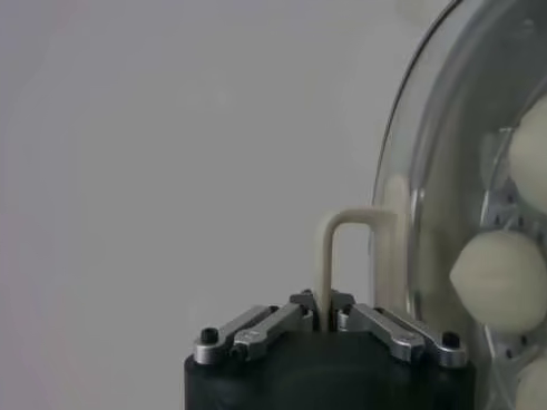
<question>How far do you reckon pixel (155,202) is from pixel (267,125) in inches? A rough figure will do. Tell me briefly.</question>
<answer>Looks like 7 inches.</answer>
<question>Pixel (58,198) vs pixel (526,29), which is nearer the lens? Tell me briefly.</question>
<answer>That's pixel (526,29).</answer>
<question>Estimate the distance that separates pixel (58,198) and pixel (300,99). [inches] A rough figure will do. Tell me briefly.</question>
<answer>That's roughly 14 inches.</answer>
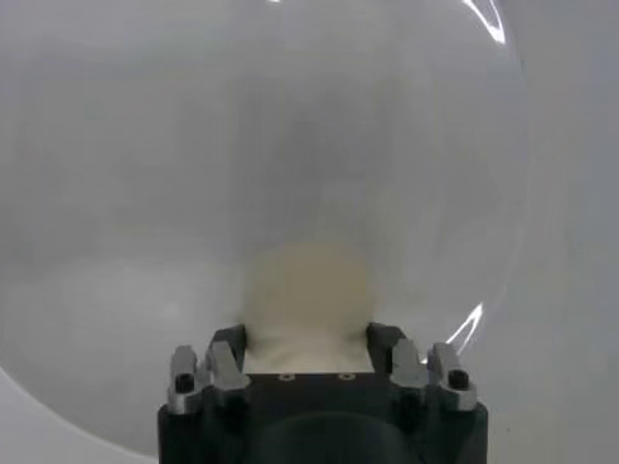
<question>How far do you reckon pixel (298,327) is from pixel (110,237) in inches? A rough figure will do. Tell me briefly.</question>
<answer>Looks like 4 inches.</answer>
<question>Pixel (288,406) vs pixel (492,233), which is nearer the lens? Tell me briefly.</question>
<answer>That's pixel (288,406).</answer>
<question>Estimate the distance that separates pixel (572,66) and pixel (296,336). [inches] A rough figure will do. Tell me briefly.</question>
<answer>That's roughly 10 inches.</answer>
